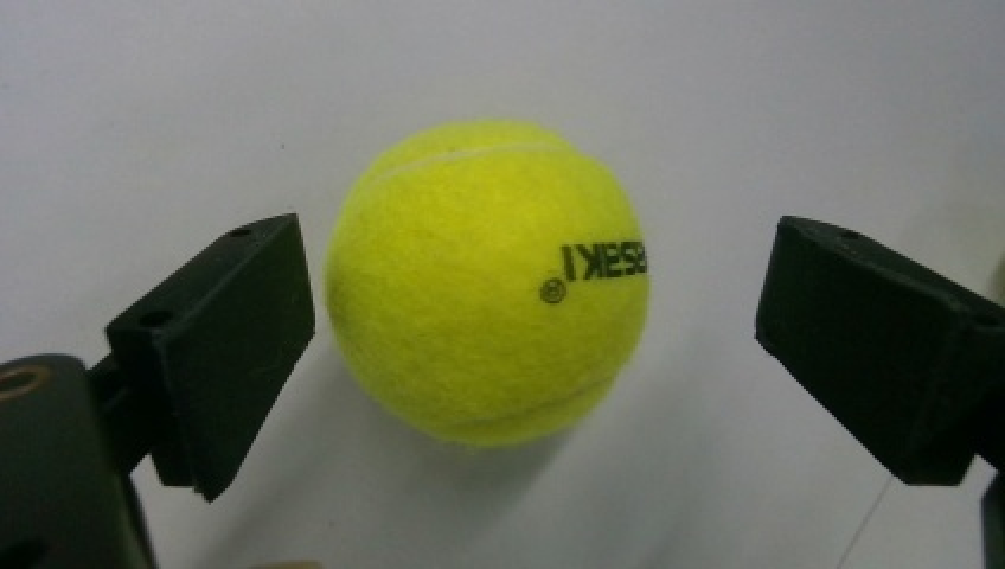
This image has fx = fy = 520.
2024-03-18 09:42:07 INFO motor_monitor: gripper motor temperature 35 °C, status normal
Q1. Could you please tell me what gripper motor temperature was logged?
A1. The logged gripper motor temperature was 35 °C.

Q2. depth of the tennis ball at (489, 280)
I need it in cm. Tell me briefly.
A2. Around 7.6 centimeters.

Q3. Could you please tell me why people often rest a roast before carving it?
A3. Resting a roast helps it keep more of its juices when it is carved.

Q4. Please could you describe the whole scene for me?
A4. A yellow tennis ball with black lettering rests on a plain, pale surface. The dark, angular fingers of a gripper are open on either side of it, and soft shadows fall across the surface.

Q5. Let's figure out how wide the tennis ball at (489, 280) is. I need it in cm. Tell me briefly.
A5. 5.6 centimeters

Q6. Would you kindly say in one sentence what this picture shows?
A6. The picture shows a bright yellow tennis ball on a pale surface, between the two dark fingers of a gripper.

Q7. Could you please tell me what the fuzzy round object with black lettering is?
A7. It is a tennis ball.

